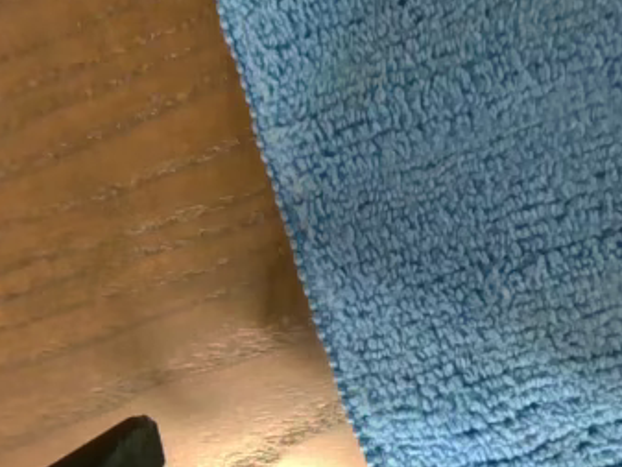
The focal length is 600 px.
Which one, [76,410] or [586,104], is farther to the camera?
[76,410]

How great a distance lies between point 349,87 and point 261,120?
0.02 metres

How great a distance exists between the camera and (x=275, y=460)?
126mm

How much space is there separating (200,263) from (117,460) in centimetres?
4.9

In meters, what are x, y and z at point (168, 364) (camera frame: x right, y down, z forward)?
(-0.029, 0.027, 0.129)

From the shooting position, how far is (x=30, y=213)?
0.13 meters

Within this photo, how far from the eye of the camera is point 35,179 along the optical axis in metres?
0.13

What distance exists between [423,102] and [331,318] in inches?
1.79

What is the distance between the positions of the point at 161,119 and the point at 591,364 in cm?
9.7

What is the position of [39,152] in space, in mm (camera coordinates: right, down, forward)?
(-55, -17, 131)

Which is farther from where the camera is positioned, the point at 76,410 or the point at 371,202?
the point at 76,410

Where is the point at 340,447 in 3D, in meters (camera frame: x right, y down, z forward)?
(0.006, 0.044, 0.123)

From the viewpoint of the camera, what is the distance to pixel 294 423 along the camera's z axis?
12.4cm

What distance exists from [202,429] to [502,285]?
0.228 feet

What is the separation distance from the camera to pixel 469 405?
11.4 centimetres

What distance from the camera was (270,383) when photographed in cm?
12.5

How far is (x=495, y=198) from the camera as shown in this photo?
109 mm

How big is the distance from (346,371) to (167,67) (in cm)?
7.0

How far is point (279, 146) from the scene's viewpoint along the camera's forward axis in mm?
118

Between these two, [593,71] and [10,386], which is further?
[10,386]

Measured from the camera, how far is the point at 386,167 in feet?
0.37
